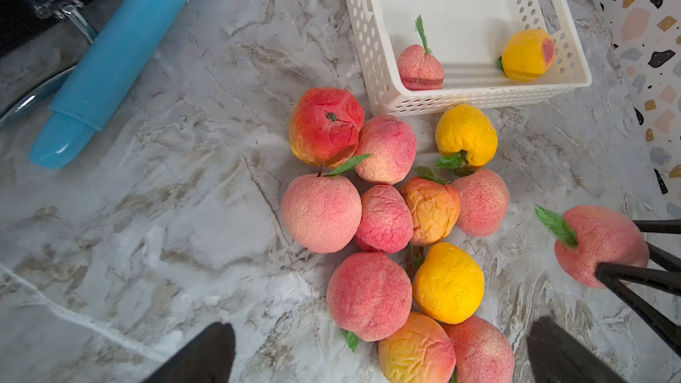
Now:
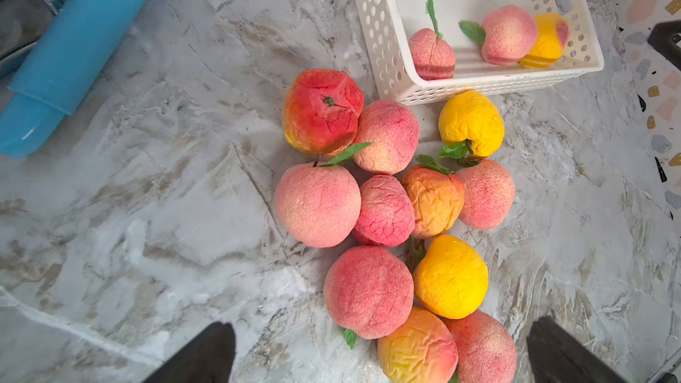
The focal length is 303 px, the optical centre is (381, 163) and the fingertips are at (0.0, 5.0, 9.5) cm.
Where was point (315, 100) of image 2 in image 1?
[319, 115]
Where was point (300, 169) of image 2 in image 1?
[305, 178]
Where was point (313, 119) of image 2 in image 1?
[317, 133]
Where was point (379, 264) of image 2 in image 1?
[378, 268]
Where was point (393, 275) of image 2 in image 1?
[391, 279]
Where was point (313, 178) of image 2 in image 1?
[316, 186]
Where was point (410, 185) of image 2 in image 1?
[409, 194]
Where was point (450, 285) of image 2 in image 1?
[447, 290]
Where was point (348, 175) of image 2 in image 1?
[349, 184]
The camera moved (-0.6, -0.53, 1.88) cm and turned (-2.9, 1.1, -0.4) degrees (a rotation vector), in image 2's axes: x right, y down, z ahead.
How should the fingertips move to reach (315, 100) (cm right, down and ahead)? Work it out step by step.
Match in image 1: (319, 115)
Lens distortion: small
Without the rotation = (319, 115) rotated by (2.9, -1.1, 0.4) degrees = (313, 98)
Parallax in x = 313 - 315 = -2 px, too small to triangulate
Estimated depth ≈ 24.5 cm
Right of the camera ≈ -5.3 cm
Down from the camera ≈ -4.8 cm
From the fingertips = (right, down, depth) - fingertips = (-5.3, -4.8, 24.5) - (0.0, 5.0, 9.5) = (-5.3, -9.8, 15.0) cm
Between the fingers? no
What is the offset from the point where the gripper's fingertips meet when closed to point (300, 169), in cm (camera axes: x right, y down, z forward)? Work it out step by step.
Match in image 1: (305, 178)
Lens distortion: small
Without the rotation = (305, 178) rotated by (2.9, -1.1, 0.4) degrees = (299, 162)
Parallax in y = 162 - 169 = -7 px, too small to triangulate
Estimated depth ≈ 23.9 cm
Right of the camera = (x - centre x) * depth / focal length = (300 - 381) * 23.9 / 303 = -6.4 cm
Down from the camera = (y - centre y) * depth / focal length = (169 - 163) * 23.9 / 303 = 0.5 cm
From the fingertips = (right, down, depth) - fingertips = (-6.4, 0.5, 23.9) - (0.0, 5.0, 9.5) = (-6.4, -4.5, 14.4) cm
Between the fingers? no
